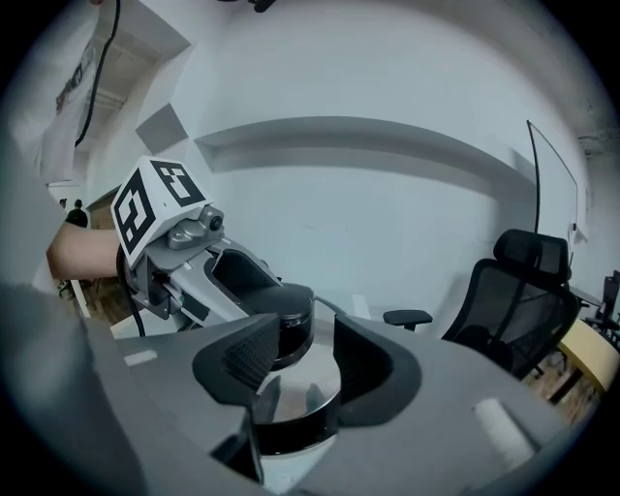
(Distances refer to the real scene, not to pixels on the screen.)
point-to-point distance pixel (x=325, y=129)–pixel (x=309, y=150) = 12 centimetres
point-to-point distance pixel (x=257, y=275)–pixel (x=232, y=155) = 78 centimetres
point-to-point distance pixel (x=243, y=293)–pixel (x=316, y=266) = 55 centimetres
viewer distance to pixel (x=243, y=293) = 15 centimetres
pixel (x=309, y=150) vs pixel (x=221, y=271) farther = pixel (x=309, y=150)
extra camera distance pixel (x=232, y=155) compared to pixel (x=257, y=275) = 48 centimetres
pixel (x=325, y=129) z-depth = 51 centimetres
